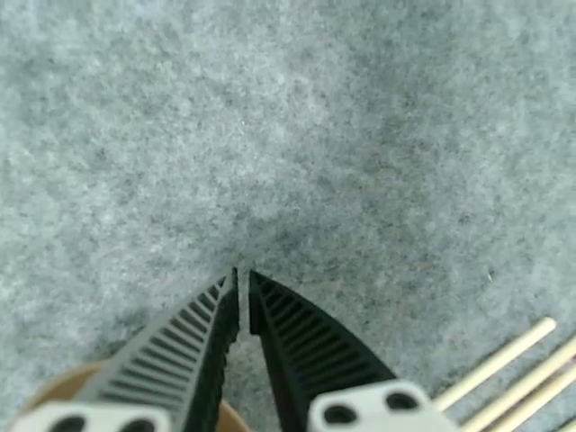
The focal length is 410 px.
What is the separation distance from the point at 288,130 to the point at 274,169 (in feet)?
0.043

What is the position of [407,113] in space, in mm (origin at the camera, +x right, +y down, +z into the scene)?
(43, -32, 138)

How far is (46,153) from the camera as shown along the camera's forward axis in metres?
0.118

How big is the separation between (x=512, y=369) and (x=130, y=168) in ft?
0.574

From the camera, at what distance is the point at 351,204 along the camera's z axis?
142mm

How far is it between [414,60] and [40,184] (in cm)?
12.1

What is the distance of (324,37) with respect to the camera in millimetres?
126

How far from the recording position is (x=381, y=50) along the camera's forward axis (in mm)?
130

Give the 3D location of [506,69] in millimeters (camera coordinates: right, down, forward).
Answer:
(78, -48, 140)

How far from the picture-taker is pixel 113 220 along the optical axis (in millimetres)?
127

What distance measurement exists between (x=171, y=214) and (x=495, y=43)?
0.396 feet

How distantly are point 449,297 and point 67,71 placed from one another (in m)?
0.152

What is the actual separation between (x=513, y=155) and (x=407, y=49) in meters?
0.057

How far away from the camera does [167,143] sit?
12.4 cm

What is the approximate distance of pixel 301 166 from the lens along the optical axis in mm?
134

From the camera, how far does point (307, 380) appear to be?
8.1 cm

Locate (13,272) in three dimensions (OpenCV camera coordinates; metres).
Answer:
(-0.080, 0.019, 0.125)

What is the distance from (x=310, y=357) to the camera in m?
0.087
